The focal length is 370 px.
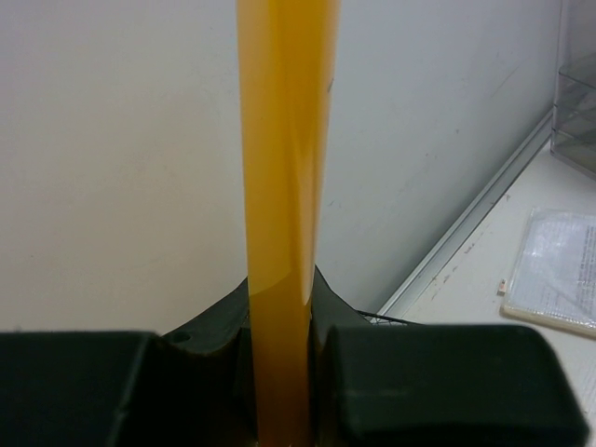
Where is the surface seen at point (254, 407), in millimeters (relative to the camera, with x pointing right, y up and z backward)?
(-11, -44, -89)

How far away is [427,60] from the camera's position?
1.849 ft

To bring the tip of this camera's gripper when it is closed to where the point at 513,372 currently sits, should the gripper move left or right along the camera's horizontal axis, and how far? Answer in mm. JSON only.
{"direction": "right", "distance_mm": 25}

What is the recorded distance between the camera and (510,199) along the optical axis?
684 mm

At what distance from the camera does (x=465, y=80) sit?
643 mm

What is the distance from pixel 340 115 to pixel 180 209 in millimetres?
243

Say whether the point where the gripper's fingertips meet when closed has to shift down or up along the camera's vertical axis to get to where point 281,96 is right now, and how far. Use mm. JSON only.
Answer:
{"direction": "up", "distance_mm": 41}

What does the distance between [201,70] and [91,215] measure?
16.9cm

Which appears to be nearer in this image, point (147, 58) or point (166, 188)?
point (147, 58)

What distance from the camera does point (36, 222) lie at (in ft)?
0.96

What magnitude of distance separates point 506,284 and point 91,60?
0.59 meters

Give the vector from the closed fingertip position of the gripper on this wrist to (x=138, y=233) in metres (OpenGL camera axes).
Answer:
(-0.150, 0.012, -0.199)

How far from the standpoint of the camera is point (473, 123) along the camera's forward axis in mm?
697

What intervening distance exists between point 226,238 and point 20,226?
0.19m

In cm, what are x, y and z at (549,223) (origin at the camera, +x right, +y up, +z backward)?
(42.2, 0.9, -60.9)

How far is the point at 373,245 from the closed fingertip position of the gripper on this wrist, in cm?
46.5

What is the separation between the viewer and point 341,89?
1.538 ft

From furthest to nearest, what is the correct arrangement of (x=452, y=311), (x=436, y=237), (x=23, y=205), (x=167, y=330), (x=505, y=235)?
(x=436, y=237)
(x=505, y=235)
(x=452, y=311)
(x=167, y=330)
(x=23, y=205)

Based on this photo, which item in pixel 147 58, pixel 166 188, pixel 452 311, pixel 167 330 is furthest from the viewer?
pixel 452 311

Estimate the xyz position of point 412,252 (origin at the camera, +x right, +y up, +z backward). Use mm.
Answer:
(207, -45, -675)

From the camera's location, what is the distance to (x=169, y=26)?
320 mm

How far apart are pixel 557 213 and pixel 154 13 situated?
66.4 centimetres

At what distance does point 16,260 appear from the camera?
0.29 metres

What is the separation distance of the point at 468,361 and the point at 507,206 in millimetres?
744

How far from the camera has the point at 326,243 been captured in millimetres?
524

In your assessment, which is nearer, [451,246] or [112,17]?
[112,17]
